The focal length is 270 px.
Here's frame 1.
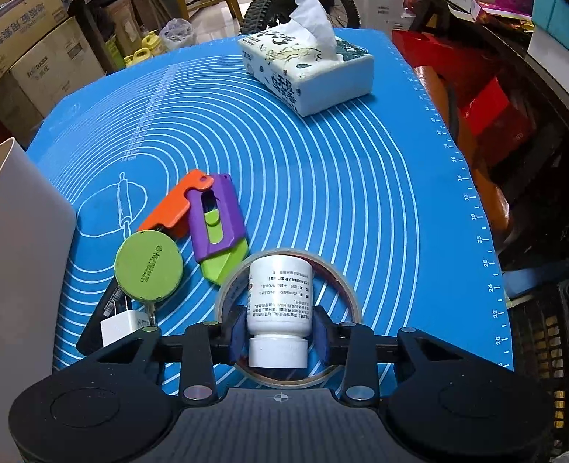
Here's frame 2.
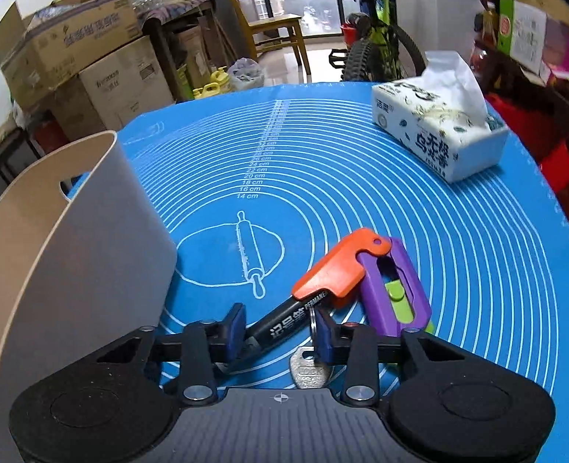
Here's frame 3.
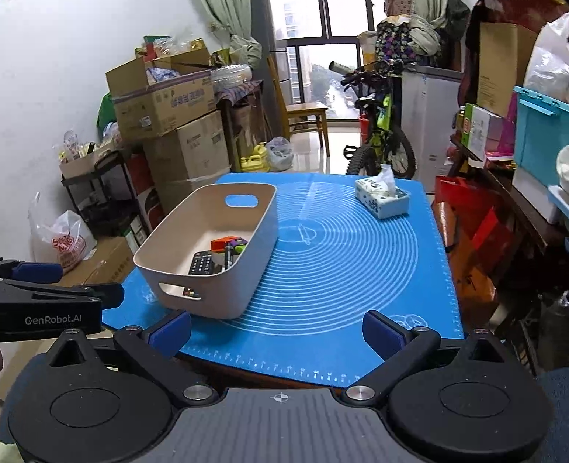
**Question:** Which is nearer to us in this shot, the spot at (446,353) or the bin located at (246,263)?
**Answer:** spot at (446,353)

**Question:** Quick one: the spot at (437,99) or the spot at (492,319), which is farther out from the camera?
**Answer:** spot at (437,99)

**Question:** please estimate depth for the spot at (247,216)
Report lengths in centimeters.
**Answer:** 65.2

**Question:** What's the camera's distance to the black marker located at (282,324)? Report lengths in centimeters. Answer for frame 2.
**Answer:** 15.6

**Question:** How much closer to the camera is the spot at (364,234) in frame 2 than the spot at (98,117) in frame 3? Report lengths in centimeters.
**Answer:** 111.2

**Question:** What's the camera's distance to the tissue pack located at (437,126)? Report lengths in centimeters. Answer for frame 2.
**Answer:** 20.5

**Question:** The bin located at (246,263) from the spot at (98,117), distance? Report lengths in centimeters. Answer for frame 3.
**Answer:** 156.8

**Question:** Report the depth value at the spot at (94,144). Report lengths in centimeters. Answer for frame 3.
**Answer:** 96.8

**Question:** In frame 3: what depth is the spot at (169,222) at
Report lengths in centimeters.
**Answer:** 53.1

